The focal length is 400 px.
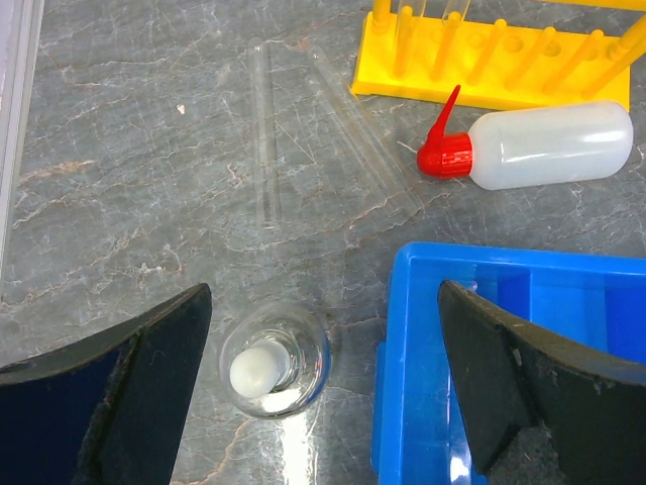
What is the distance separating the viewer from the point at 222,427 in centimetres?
30.6

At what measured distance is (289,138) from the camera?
352 millimetres

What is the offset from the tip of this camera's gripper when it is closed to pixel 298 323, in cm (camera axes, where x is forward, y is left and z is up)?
(13.8, 2.1, -3.9)

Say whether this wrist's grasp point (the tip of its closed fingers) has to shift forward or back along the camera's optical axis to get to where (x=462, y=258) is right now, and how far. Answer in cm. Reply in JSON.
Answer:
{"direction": "forward", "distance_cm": 8.8}

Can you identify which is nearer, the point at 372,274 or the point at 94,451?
the point at 94,451

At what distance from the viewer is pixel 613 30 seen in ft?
1.169

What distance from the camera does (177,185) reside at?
0.349 meters

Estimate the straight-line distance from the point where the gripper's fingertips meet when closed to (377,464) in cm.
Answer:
13.5

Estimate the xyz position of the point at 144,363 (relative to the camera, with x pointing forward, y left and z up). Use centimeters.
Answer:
(9.5, 4.5, -2.9)

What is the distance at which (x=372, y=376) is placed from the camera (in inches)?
12.10

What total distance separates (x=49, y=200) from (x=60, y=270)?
0.066 metres

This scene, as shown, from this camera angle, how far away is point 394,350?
0.230 m

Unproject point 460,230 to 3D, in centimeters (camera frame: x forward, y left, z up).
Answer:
(32.7, -10.9, 1.1)

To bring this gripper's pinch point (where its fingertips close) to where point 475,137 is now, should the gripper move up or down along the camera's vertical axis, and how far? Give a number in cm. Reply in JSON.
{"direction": "up", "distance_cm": 9.8}

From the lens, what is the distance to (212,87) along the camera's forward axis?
36.6 centimetres

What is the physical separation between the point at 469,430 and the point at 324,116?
0.968ft

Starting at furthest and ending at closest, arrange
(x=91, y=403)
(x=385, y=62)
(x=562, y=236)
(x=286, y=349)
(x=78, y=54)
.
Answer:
1. (x=78, y=54)
2. (x=385, y=62)
3. (x=562, y=236)
4. (x=286, y=349)
5. (x=91, y=403)

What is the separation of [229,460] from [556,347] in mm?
288

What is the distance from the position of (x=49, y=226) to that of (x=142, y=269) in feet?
0.320

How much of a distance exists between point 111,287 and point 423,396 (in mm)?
270

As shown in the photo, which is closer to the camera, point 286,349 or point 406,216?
point 286,349

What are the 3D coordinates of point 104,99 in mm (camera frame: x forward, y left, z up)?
(370, 212, 136)

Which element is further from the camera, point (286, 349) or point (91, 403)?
point (286, 349)

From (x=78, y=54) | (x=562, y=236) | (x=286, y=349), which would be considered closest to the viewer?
(x=286, y=349)

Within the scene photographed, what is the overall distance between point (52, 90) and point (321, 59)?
259mm

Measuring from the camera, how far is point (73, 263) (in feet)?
1.114

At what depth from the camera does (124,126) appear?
363 millimetres
